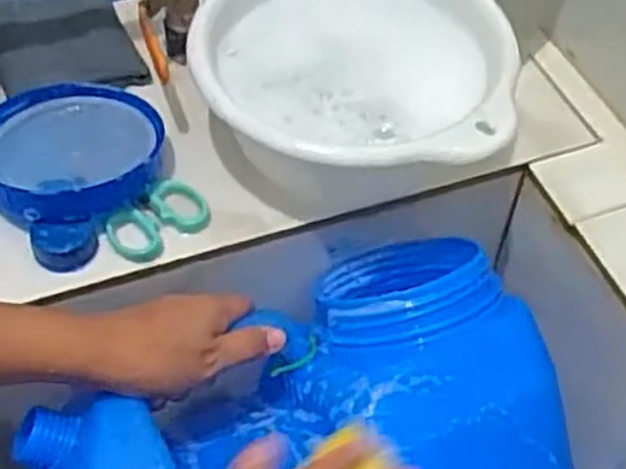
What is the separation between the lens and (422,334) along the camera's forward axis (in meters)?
0.499

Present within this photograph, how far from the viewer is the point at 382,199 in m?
0.579

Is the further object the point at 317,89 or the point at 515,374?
the point at 317,89

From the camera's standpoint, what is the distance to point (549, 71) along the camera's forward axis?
0.669 meters

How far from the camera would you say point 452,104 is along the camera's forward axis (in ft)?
1.749

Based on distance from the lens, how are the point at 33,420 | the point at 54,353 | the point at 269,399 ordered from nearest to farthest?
1. the point at 54,353
2. the point at 33,420
3. the point at 269,399

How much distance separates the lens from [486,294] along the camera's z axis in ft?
1.691

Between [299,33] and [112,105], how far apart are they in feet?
0.455

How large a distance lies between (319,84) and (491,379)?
21.8 centimetres

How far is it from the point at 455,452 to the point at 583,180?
220 millimetres

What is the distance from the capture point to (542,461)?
50.4 cm

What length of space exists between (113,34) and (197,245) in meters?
0.202

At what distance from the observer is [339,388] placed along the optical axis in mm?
491

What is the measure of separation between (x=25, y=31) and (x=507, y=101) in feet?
1.165

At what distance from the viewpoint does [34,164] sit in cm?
54.9

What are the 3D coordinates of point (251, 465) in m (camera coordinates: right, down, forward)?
(-0.030, 0.111, 0.405)

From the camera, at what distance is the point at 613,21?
644mm

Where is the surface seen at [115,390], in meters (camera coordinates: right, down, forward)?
(-0.107, 0.084, 0.453)

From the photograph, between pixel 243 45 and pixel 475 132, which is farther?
pixel 243 45

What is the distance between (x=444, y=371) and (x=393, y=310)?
46mm

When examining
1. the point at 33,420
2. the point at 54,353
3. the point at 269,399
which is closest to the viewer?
the point at 54,353

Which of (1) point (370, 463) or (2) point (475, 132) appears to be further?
(2) point (475, 132)

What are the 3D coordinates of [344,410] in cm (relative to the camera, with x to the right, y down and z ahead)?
(1.8, 10.0, 48.4)
